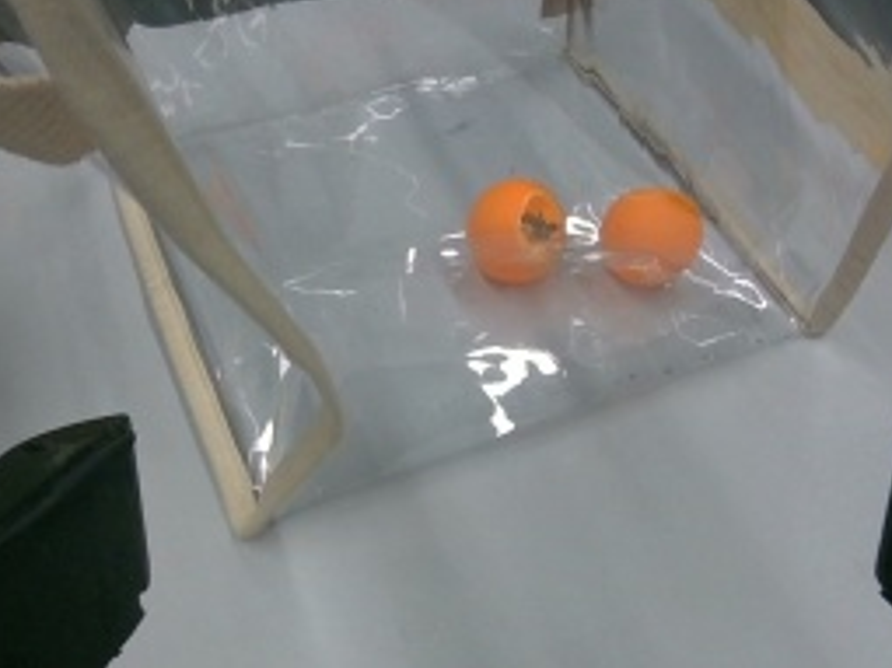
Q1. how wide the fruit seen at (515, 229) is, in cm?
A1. Close to 4.0 centimetres.

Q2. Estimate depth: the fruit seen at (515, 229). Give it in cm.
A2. 29.8 centimetres or so.

